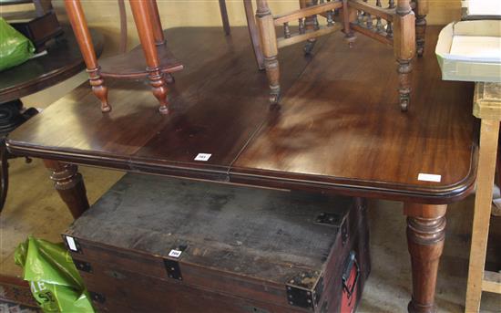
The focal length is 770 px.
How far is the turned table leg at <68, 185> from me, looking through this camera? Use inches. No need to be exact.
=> 104 inches
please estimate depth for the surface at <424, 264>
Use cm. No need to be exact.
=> 218 centimeters
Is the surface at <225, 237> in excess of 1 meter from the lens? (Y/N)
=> Y
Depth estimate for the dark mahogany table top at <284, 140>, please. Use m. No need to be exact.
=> 2.23 meters
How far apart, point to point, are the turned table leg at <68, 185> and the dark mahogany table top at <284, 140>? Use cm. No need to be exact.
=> 85 centimeters
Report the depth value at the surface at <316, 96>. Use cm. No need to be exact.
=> 244 centimeters
